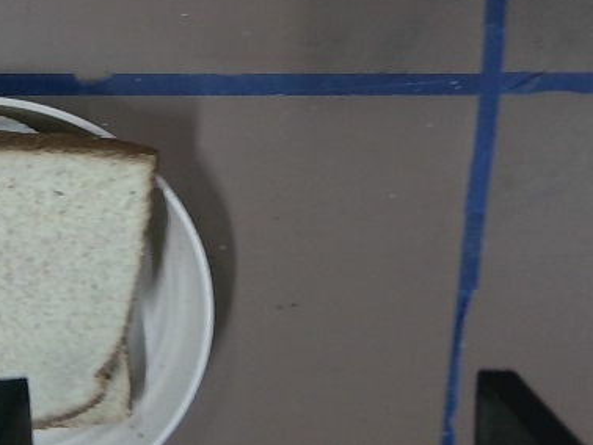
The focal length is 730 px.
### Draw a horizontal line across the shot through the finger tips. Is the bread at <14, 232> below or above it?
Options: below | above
above

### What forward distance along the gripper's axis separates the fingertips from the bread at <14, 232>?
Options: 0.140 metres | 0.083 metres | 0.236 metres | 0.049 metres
0.140 metres

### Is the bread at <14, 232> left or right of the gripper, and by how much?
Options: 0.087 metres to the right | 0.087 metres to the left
0.087 metres to the left

